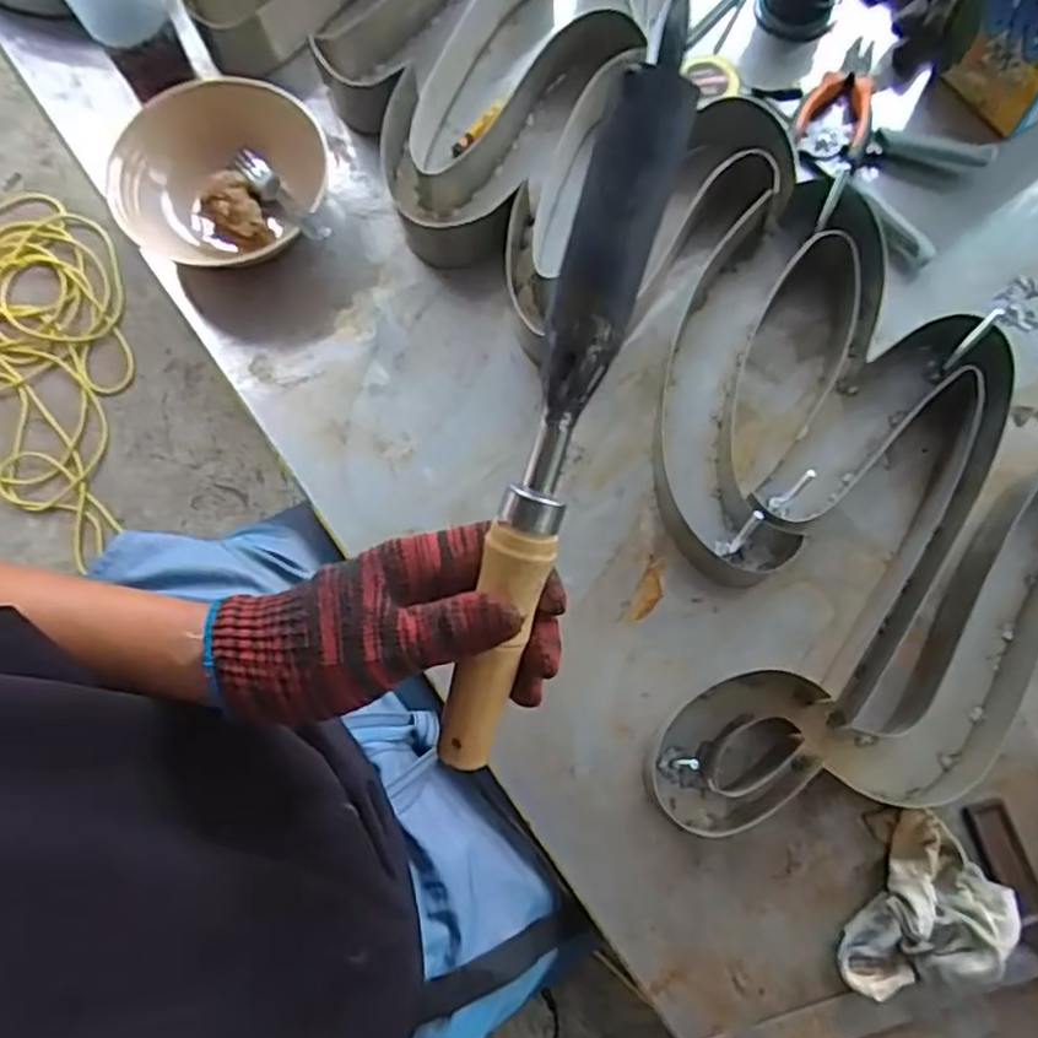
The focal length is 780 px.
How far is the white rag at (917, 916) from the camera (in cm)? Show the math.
Opposite edges: (943, 822), (858, 994)
Actual size parallel to the image plane ≈ 12.6 cm
Apparent size = √((943 − 858)² + (994 − 822)²) = 192 px
Depth = focal length × actual size / apparent size = 780 × 12.6 / 192 = 51.2 cm
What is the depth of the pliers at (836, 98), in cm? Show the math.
Opposite edges: (860, 36), (848, 162)
Actual size parallel to the image plane ≈ 10.8 cm
Apparent size = √((860 − 848)² + (162 − 36)²) = 127 px
Depth = focal length × actual size / apparent size = 780 × 10.8 / 127 = 66.3 cm
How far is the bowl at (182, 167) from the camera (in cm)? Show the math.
Opposite edges: (105, 172), (328, 172)
Actual size parallel to the image plane ≈ 17.9 cm
Apparent size = 328 − 105 = 223 px
Depth = focal length × actual size / apparent size = 780 × 17.9 / 223 = 62.6 cm
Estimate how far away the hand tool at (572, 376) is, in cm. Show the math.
Opposite edges: (666, 66), (447, 765)
Actual size parallel to the image plane ≈ 30.0 cm
Apparent size = √((666 − 447)² + (765 − 66)²) = 733 px
Depth = focal length × actual size / apparent size = 780 × 30.0 / 733 = 31.9 cm
